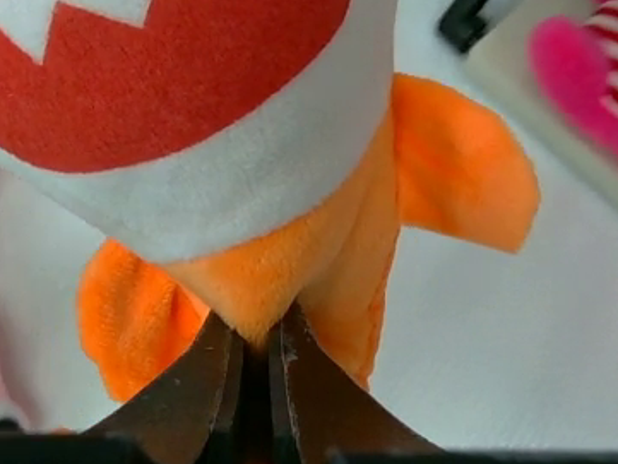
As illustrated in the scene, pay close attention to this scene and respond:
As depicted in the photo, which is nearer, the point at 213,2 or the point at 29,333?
the point at 213,2

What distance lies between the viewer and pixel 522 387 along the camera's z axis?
38.1 centimetres

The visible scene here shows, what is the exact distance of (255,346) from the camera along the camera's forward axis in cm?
11.0

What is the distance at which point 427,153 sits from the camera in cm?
15.0

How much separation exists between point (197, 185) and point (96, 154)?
1.6cm

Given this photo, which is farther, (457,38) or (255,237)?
(457,38)

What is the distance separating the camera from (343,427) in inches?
3.08

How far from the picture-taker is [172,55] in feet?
0.292

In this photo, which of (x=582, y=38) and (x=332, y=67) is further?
(x=582, y=38)

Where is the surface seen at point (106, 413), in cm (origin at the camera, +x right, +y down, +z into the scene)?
(-12.0, 10.8, 39.5)

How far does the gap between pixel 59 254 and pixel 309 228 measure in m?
0.338

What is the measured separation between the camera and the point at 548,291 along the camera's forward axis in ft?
1.277

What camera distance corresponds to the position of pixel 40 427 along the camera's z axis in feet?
1.300

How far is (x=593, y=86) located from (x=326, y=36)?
10.47 inches

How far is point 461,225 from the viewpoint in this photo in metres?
0.158

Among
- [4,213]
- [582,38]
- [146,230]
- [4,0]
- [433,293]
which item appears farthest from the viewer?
[4,213]

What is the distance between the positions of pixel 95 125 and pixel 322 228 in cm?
4.4

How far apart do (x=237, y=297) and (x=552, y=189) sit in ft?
1.068

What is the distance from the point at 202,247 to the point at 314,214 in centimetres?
2.0

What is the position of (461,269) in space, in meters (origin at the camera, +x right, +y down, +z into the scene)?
(0.088, 0.022, 0.396)

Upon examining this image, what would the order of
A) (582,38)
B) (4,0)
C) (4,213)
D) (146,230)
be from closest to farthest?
1. (4,0)
2. (146,230)
3. (582,38)
4. (4,213)

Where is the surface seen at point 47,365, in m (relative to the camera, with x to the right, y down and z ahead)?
(-0.160, 0.081, 0.403)

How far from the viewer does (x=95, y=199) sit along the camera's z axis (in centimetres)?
10.1
